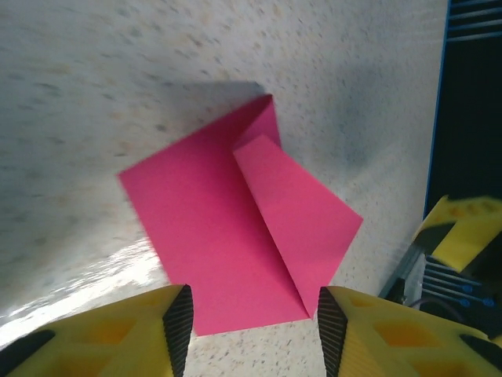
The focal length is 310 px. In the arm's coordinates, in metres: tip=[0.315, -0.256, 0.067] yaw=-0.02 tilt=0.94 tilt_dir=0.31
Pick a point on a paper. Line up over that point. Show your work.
Paper: pixel (232, 235)
Going straight down, the gripper lands at: (149, 252)
Error right in the image ≈ 0.047 m
Error up in the image ≈ -0.004 m
Image right, in the arm's axes = (cos(yaw), sin(yaw)) = (cos(-0.02), sin(-0.02)) = (1.000, -0.020)
Image up, in the arm's axes = (-sin(yaw), cos(yaw)) = (0.020, 1.000)
Move = error right × image right + error up × image up = 0.047 × (1.000, -0.020) + (-0.004) × (0.020, 1.000) = (0.047, -0.005) m
Target = tip + move = (0.315, -0.256) + (0.047, -0.005) = (0.362, -0.261) m
Length of the move = √(0.047² + (-0.005)²) = 0.047 m
Lined up already (within 0.02 m)? 0.047 ≥ 0.02, so no
